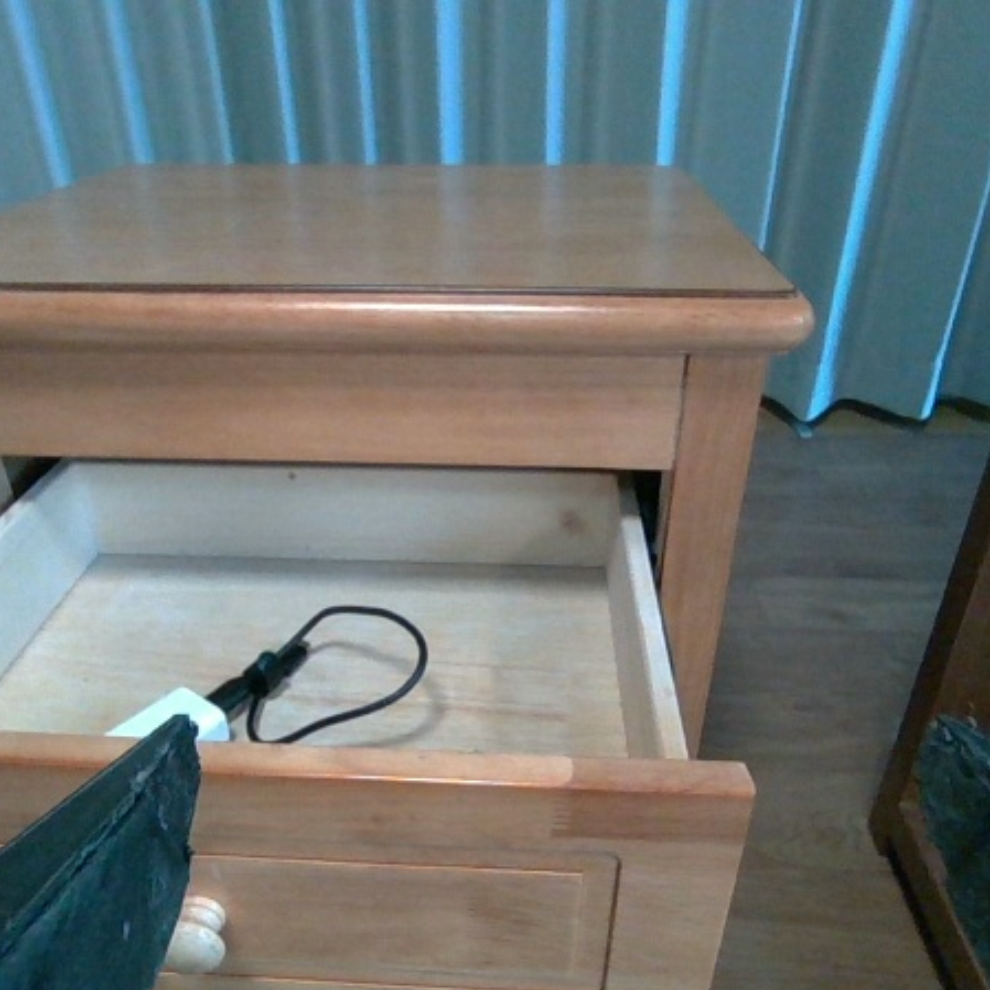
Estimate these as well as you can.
Operator: Measure how far the knob at 206,938 sits above or below the gripper's centerline in the wrist view. Use mm. A rough figure will do.
Robot: 195 mm down
Operator: State the lateral offset of the knob at 206,938 with respect to the gripper tips. Use mm. A rough figure will do.
Robot: 97 mm left
Operator: What is the forward (approach-axis) distance from the jaw tips to the knob at 206,938 (mm)? A rough figure will do.
Robot: Approx. 112 mm
